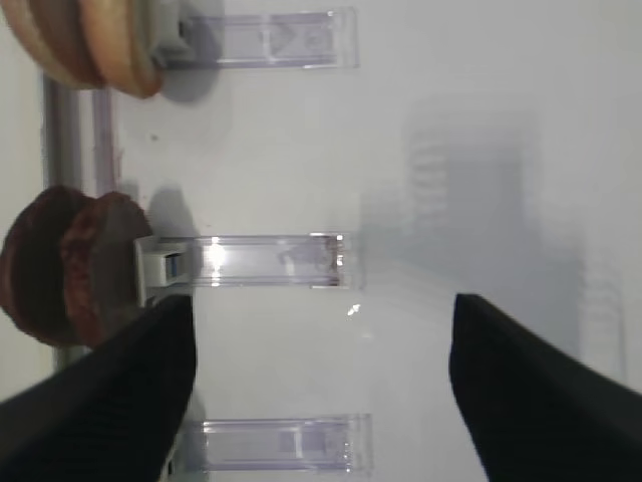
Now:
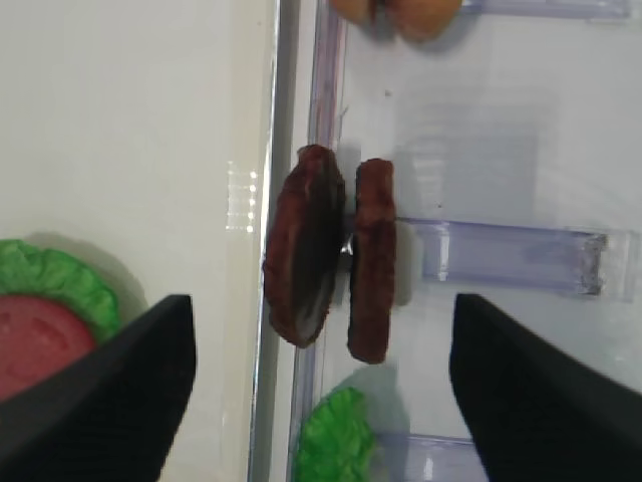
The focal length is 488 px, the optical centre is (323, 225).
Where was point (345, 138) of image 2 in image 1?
[124, 176]
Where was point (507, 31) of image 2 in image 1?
[241, 82]
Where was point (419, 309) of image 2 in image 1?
[201, 312]
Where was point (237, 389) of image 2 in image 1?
hidden
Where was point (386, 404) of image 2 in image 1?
hidden
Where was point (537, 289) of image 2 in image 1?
[292, 286]
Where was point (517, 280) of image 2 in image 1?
[276, 280]
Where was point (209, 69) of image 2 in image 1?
[7, 131]
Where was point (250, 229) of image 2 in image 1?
hidden
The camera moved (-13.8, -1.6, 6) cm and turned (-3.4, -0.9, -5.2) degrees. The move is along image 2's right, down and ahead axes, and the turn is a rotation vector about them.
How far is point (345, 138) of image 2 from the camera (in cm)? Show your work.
In image 1: (124, 176)
Lens distortion: small
Corrected for the turn = (124, 176) rotated by (3.4, 0.9, 5.2) degrees = (138, 129)
Shift in x = 138 - 345 = -207 px
Pixels from centre = 138 - 323 = -185 px
Depth = (focal length · move right - pixels from centre · move ahead) / shift = (488 · (-13.8) - (-185) · 6) / (-207) = (-6734.4 - (-1110)) / (-207) = -5624.4 / (-207) = 27.2 cm
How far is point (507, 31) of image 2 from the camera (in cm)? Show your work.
In image 1: (241, 82)
Lens distortion: small
Corrected for the turn = (241, 82) rotated by (3.4, 0.9, 5.2) degrees = (262, 44)
Shift in x = 262 - 507 = -245 px
Pixels from centre = 262 - 323 = -61 px
Depth = (focal length · move right - pixels from centre · move ahead) / shift = (488 · (-13.8) - (-61) · 6) / (-245) = (-6734.4 - (-366)) / (-245) = -6368.4 / (-245) = 26.0 cm
